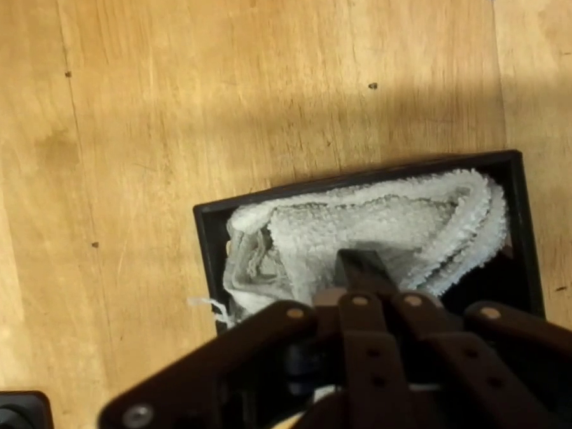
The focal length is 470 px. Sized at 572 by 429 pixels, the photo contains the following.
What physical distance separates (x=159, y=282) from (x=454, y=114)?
9.71 inches

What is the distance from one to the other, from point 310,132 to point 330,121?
1.5 cm

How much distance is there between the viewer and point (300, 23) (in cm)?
32.0

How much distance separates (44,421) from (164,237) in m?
0.20

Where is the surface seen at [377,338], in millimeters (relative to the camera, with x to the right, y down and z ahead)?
(20, 27, 102)

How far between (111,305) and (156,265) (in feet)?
0.18

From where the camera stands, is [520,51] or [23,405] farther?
[23,405]

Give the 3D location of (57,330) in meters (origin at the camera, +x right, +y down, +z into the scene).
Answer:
(-0.193, 0.098, 0.388)

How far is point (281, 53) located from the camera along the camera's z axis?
32.5 cm

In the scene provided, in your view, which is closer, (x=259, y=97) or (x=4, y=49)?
(x=259, y=97)

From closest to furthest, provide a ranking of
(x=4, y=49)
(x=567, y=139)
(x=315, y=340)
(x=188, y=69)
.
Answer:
1. (x=315, y=340)
2. (x=567, y=139)
3. (x=188, y=69)
4. (x=4, y=49)

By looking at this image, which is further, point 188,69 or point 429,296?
point 188,69

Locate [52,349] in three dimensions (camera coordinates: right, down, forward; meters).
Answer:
(-0.198, 0.114, 0.392)

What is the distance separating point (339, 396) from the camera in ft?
0.30

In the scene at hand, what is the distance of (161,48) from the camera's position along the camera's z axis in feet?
1.13

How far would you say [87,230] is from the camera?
0.37m

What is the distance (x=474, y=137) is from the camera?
0.997 ft

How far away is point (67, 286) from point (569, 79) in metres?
0.39

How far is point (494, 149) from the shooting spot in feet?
0.99

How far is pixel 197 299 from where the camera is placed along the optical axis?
356 millimetres

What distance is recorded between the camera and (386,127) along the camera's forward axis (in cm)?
31.5

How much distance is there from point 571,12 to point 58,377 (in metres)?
0.46

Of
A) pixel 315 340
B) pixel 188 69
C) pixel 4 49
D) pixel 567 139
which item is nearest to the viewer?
pixel 315 340
